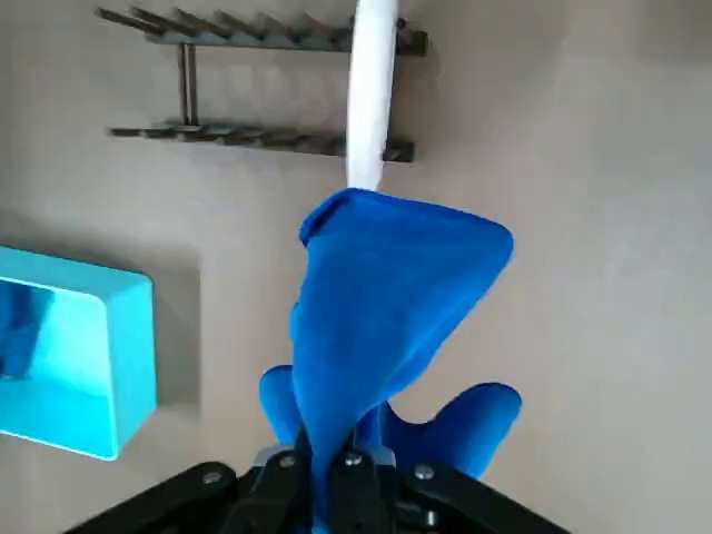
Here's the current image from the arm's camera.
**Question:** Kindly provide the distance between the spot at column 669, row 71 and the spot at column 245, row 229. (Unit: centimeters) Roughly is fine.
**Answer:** 48 cm

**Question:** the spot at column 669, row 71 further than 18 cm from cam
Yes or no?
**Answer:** yes

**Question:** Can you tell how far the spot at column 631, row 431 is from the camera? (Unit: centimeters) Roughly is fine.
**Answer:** 52 cm

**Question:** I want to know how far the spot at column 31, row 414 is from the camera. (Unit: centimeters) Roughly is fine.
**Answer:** 63 cm

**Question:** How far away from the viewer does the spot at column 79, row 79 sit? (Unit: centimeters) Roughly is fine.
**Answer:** 52 cm

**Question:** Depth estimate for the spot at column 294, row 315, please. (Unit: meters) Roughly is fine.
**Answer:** 0.15 m

